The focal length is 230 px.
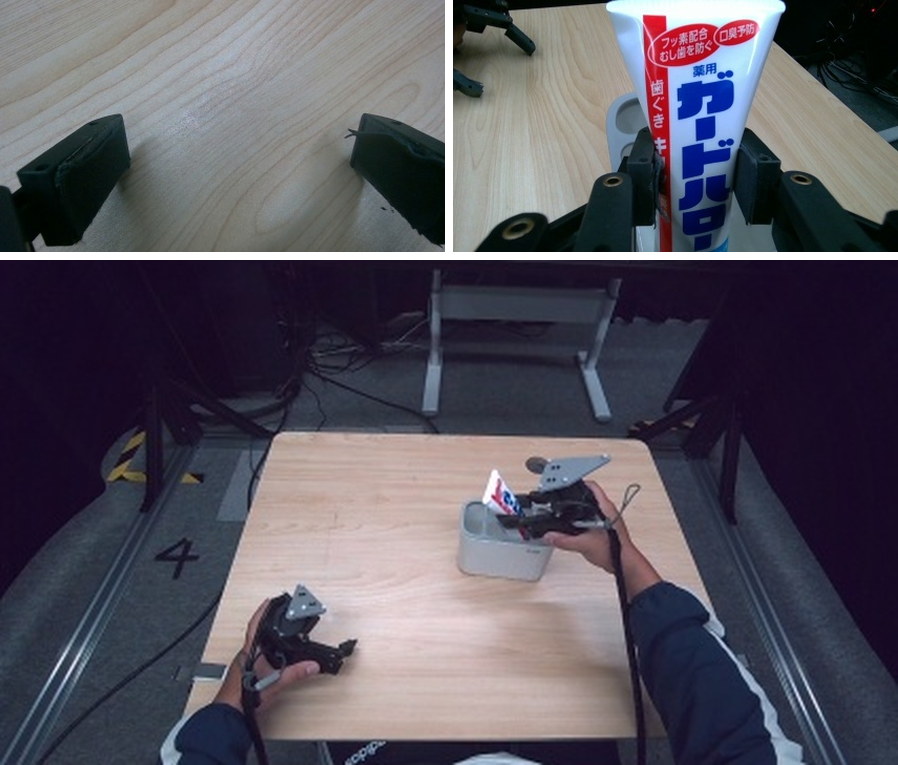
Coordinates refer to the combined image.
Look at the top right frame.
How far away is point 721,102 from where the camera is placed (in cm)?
7.2

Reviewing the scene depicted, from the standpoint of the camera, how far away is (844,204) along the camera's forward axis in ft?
0.808

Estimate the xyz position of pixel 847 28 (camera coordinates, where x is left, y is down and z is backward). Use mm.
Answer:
(-1101, -617, -1441)

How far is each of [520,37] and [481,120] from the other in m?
0.128

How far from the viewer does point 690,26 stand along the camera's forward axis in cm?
6.3

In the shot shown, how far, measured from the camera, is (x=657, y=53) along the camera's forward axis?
2.53 inches

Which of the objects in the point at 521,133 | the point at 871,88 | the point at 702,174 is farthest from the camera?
the point at 871,88

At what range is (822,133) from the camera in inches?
12.10

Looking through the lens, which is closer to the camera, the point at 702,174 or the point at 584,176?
the point at 702,174

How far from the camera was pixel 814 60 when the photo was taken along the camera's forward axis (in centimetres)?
149.3

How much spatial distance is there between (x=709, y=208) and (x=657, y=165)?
0.089 feet

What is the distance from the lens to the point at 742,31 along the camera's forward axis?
0.066 m

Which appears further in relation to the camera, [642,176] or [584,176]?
[584,176]

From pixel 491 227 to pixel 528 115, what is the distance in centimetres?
12.7

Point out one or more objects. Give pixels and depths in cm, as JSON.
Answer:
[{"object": "white toothpaste tube", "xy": [700, 105], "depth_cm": 7.1}]

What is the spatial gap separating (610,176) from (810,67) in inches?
70.62

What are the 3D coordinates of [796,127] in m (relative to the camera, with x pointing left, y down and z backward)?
(-0.165, 0.002, -0.309)

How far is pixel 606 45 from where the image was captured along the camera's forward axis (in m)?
0.372
